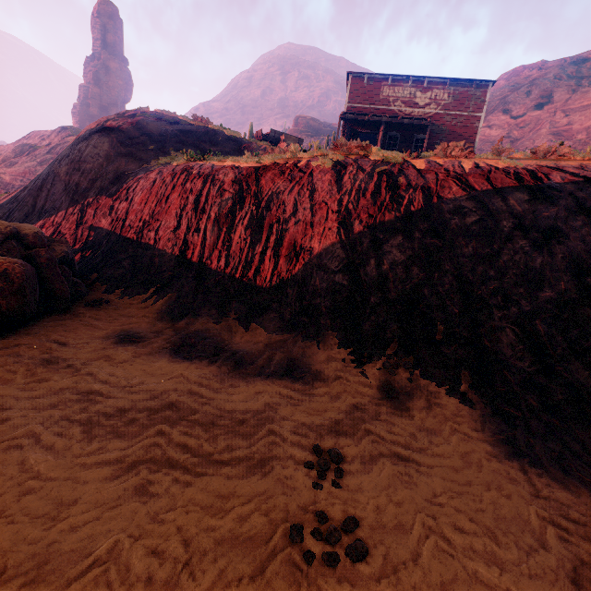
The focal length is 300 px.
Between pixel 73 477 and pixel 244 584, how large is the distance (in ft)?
6.51

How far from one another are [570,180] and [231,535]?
35.2ft

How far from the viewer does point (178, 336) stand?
649 centimetres

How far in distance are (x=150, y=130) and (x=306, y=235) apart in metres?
12.9

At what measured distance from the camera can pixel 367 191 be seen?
826 centimetres

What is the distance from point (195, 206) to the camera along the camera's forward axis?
9336 mm

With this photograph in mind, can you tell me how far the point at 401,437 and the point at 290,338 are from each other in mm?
3146

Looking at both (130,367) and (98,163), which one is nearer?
(130,367)

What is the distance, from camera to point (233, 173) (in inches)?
374

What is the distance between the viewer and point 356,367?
578cm

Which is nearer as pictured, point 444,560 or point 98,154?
point 444,560

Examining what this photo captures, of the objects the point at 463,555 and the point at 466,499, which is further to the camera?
the point at 466,499

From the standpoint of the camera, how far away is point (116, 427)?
368 centimetres

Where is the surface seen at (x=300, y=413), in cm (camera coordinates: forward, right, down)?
(443, 8, 177)

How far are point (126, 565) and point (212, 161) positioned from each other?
487 inches

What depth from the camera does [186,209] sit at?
9.36 m

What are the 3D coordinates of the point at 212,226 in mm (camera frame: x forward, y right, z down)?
(8914, -2493, -2075)

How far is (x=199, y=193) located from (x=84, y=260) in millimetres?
4798

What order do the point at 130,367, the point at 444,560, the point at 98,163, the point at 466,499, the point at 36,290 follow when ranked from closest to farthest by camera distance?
the point at 444,560, the point at 466,499, the point at 130,367, the point at 36,290, the point at 98,163

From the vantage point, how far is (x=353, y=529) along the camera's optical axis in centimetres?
277

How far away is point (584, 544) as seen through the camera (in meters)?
2.95

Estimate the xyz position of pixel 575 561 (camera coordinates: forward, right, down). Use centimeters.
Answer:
(278, 264, 251)

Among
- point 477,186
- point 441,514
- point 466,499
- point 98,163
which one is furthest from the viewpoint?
point 98,163
